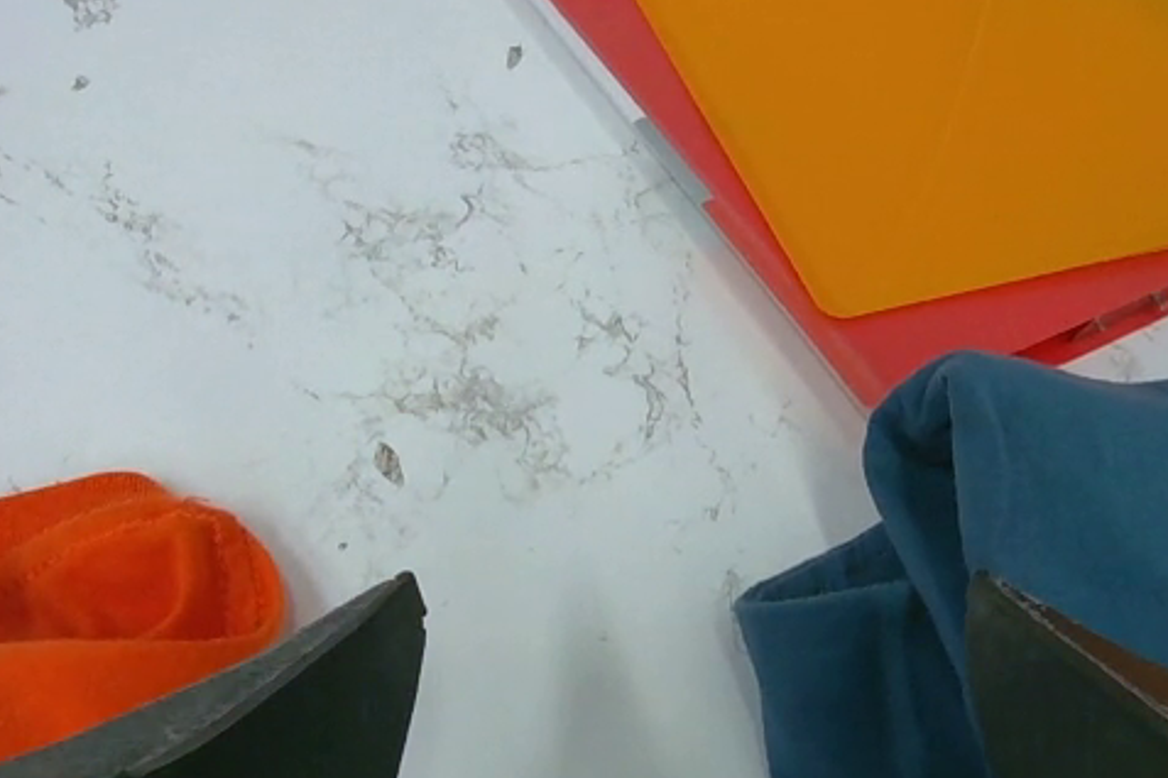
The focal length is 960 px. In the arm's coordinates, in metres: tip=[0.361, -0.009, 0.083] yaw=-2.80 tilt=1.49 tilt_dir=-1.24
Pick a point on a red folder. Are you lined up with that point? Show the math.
Red folder: at (1056, 319)
Where the gripper would land if lowered straight down: (675, 756)
Offset right in the image ≈ 0.103 m
Offset up in the image ≈ 0.115 m
Image right, in the arm's axes = (cos(yaw), sin(yaw)) = (cos(-2.80), sin(-2.80)) = (-0.942, -0.335)
Image up, in the arm's axes = (-sin(yaw), cos(yaw)) = (0.335, -0.942)
Move = offset right * image right + offset up * image up = 0.103 * (-0.942, -0.335) + 0.115 * (0.335, -0.942) = (-0.059, -0.143) m
New position = tip + move = (0.361, -0.009) + (-0.059, -0.143) = (0.302, -0.152) m
Length of the move = sqrt((-0.059)^2 + (-0.143)^2) = 0.155 m
Lined up (within 0.02 m)? 0.155 >= 0.02, so no
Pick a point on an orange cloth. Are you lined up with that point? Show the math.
Orange cloth: at (91, 595)
Where the gripper would land if lowered straight down: (675, 756)
Offset right in the image ≈ -0.125 m
Offset up in the image ≈ 0.027 m
Image right, in the arm's axes = (cos(yaw), sin(yaw)) = (cos(-2.80), sin(-2.80)) = (-0.942, -0.335)
Image up, in the arm's axes = (-sin(yaw), cos(yaw)) = (0.335, -0.942)
Move = offset right * image right + offset up * image up = -0.125 * (-0.942, -0.335) + 0.027 * (0.335, -0.942) = (0.127, 0.016) m
New position = tip + move = (0.361, -0.009) + (0.127, 0.016) = (0.488, 0.007) m
Length of the move = sqrt(0.127^2 + 0.016^2) = 0.128 m
Lined up (within 0.02 m)? 0.128 >= 0.02, so no
